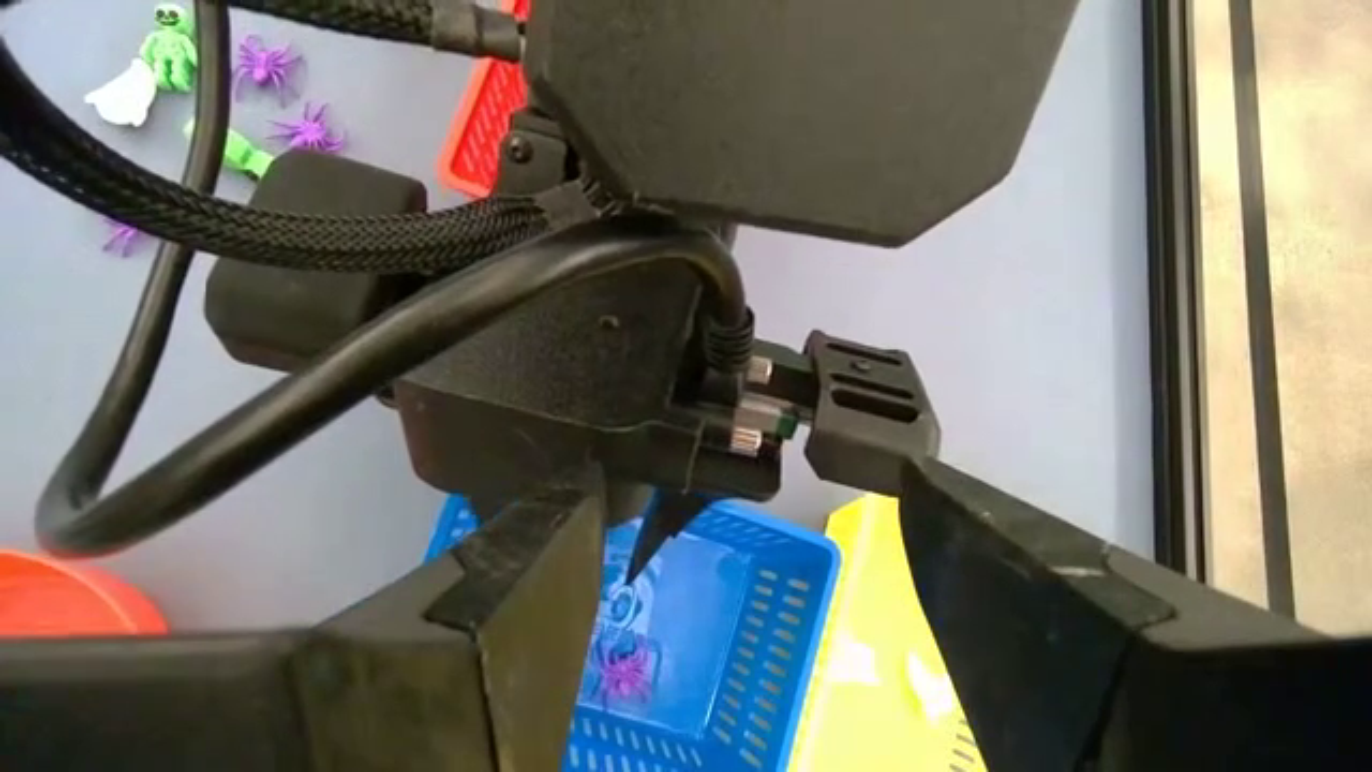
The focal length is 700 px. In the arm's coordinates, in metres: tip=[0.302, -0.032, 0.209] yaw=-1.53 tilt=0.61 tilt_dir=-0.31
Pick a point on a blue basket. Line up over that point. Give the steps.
Blue basket: pixel (708, 631)
Going straight down, the gripper lands at: (592, 520)
Gap right in the picture ≈ 0.054 m
Gap up in the picture ≈ -0.049 m
Picture right, in the arm's axes = (cos(yaw), sin(yaw)) = (cos(-1.53), sin(-1.53)) = (0.041, -0.999)
Picture up, in the arm's axes = (-sin(yaw), cos(yaw)) = (0.999, 0.041)
Move = gap right × picture right + gap up × picture up = 0.054 × (0.041, -0.999) + (-0.049) × (0.999, 0.041) = (-0.047, -0.056) m
Target = tip + move = (0.302, -0.032) + (-0.047, -0.056) = (0.255, -0.088) m
Distance to move = √((-0.047)² + (-0.056)²) = 0.073 m
Already lined up (within 0.02 m)? 0.073 ≥ 0.02, so no
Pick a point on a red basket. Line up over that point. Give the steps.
Red basket: pixel (498, 93)
Going straight down, the gripper lands at: (592, 520)
Gap right in the picture ≈ -0.051 m
Gap up in the picture ≈ 0.174 m
Picture right, in the arm's axes = (cos(yaw), sin(yaw)) = (cos(-1.53), sin(-1.53)) = (0.041, -0.999)
Picture up, in the arm's axes = (-sin(yaw), cos(yaw)) = (0.999, 0.041)
Move = gap right × picture right + gap up × picture up = -0.051 × (0.041, -0.999) + 0.174 × (0.999, 0.041) = (0.172, 0.058) m
Target = tip + move = (0.302, -0.032) + (0.172, 0.058) = (0.474, 0.026) m
Distance to move = √(0.172² + 0.058²) = 0.182 m
Already lined up (within 0.02 m)? 0.182 ≥ 0.02, so no
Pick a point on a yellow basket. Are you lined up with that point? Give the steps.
Yellow basket: pixel (884, 721)
Going straight down, the gripper lands at: (592, 520)
Gap right in the picture ≈ 0.141 m
Gap up in the picture ≈ -0.093 m
Picture right, in the arm's axes = (cos(yaw), sin(yaw)) = (cos(-1.53), sin(-1.53)) = (0.041, -0.999)
Picture up, in the arm's axes = (-sin(yaw), cos(yaw)) = (0.999, 0.041)
Move = gap right × picture right + gap up × picture up = 0.141 × (0.041, -0.999) + (-0.093) × (0.999, 0.041) = (-0.087, -0.145) m
Target = tip + move = (0.302, -0.032) + (-0.087, -0.145) = (0.215, -0.177) m
Distance to move = √((-0.087)² + (-0.145)²) = 0.169 m
Lined up (within 0.02 m)? 0.169 ≥ 0.02, so no
